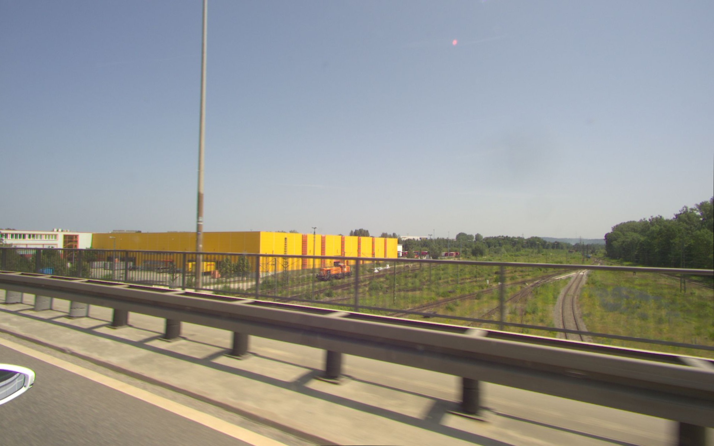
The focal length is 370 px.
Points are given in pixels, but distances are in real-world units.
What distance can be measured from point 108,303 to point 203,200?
448 cm

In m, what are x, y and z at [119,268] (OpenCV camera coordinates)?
(-6.87, 1.08, 10.52)

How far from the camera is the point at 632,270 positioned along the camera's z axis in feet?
14.7

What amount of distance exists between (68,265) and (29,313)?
6403 mm

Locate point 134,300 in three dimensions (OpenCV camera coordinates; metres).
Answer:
(-3.01, 0.92, 4.94)

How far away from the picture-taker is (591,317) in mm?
52483

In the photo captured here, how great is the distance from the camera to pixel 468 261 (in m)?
5.58

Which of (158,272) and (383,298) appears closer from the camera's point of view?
(158,272)

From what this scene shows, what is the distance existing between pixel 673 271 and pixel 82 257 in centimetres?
1427

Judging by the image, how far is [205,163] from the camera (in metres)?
9.51

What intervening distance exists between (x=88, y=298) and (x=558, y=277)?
266 inches

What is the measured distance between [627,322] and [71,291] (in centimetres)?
6257

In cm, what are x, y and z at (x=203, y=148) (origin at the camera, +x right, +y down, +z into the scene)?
(-395, -202, 936)

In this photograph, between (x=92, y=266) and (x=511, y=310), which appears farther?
(x=511, y=310)

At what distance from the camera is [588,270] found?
4727 millimetres

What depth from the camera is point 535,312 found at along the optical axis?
54.8m

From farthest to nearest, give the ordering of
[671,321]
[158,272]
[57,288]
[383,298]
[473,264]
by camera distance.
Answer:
[383,298] > [671,321] > [158,272] > [57,288] > [473,264]

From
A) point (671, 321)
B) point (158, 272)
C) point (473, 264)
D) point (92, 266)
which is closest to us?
point (473, 264)

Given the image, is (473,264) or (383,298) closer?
(473,264)

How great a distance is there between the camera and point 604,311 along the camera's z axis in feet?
194

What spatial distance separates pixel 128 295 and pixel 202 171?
5.09m

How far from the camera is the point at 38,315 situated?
6.31 meters

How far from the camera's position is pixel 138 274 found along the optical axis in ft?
32.4
